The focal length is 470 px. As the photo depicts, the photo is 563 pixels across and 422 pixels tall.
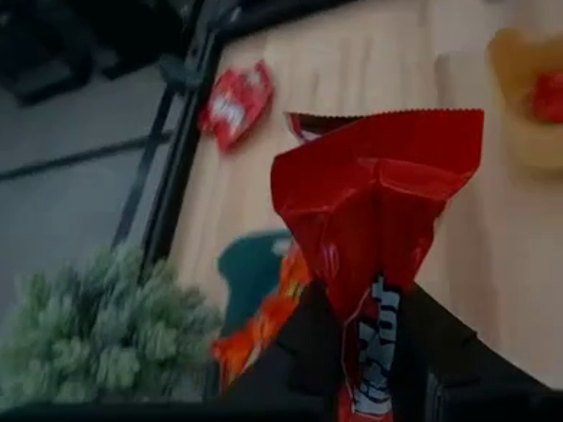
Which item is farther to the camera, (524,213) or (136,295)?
(524,213)

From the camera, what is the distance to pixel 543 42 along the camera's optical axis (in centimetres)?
32.2

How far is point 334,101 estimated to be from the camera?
1.453 ft

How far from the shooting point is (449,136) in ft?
0.271

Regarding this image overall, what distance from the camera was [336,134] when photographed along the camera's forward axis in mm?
87

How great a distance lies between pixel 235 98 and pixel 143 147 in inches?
66.21

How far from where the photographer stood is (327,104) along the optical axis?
0.446m

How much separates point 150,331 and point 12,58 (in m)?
2.792

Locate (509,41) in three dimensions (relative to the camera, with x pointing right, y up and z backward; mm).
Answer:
(159, 119, -319)

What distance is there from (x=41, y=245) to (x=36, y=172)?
0.509m

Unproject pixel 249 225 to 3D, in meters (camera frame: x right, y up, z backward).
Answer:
(-0.027, -0.013, -0.413)

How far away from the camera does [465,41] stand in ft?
1.339

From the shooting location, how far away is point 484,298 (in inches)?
11.46

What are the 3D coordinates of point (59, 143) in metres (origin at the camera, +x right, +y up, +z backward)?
(-1.116, 0.340, -2.405)

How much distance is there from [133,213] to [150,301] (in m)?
1.657

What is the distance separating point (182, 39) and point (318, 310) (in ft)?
7.956

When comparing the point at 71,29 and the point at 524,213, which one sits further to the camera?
the point at 71,29

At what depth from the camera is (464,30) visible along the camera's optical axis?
41.4 cm

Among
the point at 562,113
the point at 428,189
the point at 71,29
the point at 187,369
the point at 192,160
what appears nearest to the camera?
the point at 428,189

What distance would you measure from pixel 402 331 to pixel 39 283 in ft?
0.885

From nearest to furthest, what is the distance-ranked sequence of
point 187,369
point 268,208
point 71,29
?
point 187,369 → point 268,208 → point 71,29

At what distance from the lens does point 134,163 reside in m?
2.023

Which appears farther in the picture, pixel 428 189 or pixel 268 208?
pixel 268 208
